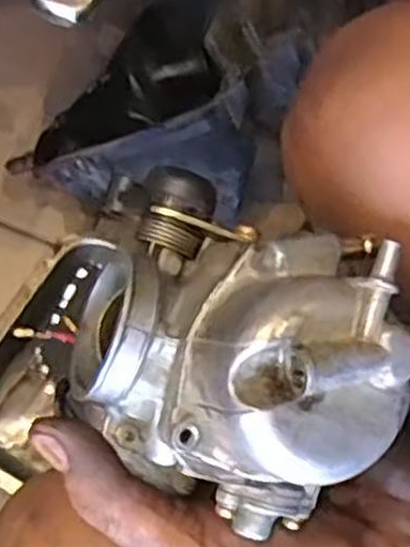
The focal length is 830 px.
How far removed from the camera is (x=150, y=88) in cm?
73.8

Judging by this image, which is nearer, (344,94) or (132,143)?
(344,94)

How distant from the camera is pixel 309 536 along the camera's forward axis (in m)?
0.24

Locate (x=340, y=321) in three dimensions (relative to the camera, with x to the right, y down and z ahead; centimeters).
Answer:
(3.2, 1.1, 19.7)

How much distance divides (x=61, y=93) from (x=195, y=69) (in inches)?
5.61

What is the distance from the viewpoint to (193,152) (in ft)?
2.07

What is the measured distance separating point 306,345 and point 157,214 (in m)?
0.07

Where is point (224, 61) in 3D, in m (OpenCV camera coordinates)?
(0.014, -0.152, 0.617)

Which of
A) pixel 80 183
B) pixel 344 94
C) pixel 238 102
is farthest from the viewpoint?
pixel 80 183

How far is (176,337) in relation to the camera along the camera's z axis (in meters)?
0.22

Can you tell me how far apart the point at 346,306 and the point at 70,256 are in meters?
0.54

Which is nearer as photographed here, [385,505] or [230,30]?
[385,505]

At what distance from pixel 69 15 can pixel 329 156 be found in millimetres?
236

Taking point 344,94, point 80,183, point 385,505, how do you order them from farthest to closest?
point 80,183 > point 344,94 > point 385,505

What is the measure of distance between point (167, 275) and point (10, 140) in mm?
583

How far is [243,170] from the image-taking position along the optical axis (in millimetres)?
639

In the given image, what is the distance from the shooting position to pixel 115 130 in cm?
71.6

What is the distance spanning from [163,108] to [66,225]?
133mm

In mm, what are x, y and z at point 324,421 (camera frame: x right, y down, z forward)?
(28, 35, 193)

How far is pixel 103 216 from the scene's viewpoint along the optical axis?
753 millimetres

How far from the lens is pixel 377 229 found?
316 millimetres

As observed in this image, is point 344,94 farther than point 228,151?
No

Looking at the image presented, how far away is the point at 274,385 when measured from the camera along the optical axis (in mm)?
192
